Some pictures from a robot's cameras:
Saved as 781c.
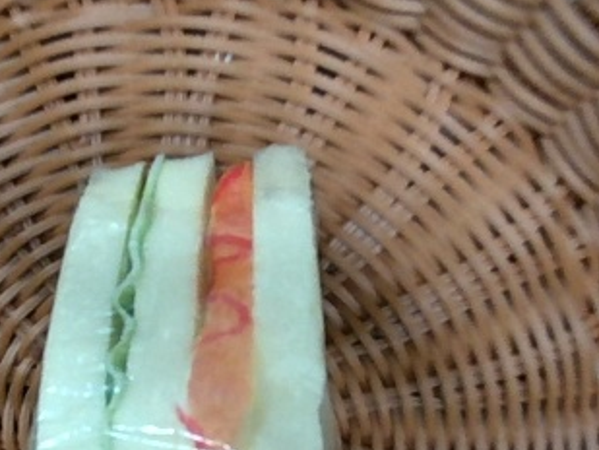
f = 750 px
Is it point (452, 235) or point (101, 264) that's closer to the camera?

Point (101, 264)

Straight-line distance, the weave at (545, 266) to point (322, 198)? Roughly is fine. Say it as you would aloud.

Two inches

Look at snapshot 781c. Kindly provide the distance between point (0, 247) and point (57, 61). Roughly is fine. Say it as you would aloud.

Two inches

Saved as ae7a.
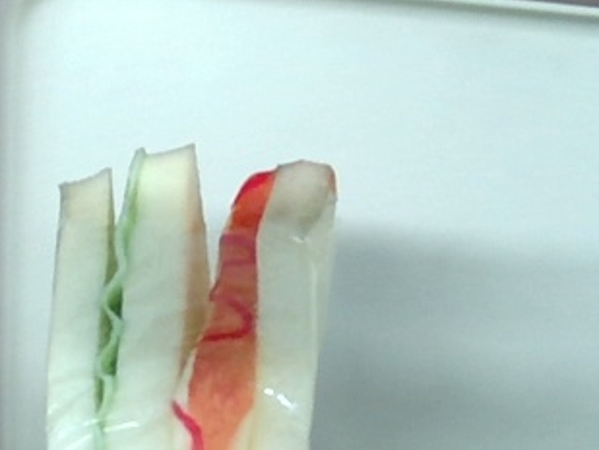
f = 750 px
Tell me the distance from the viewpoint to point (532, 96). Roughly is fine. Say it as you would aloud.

Thirteen inches

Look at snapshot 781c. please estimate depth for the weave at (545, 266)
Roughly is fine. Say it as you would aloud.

Seven inches

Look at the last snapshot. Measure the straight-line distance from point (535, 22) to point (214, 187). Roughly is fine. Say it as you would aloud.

Six inches

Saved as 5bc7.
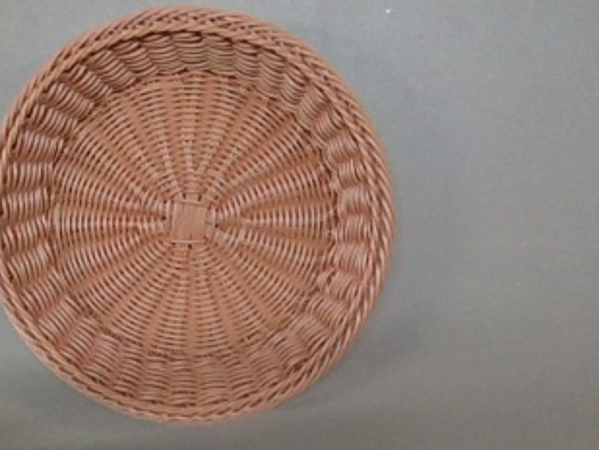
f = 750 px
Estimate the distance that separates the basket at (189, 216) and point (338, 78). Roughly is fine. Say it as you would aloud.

Six inches

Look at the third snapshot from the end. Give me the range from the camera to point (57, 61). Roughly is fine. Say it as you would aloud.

Seven inches

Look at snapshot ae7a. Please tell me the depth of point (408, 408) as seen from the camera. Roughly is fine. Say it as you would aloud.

Fourteen inches

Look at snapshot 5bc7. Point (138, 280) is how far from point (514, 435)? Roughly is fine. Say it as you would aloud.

Thirteen inches

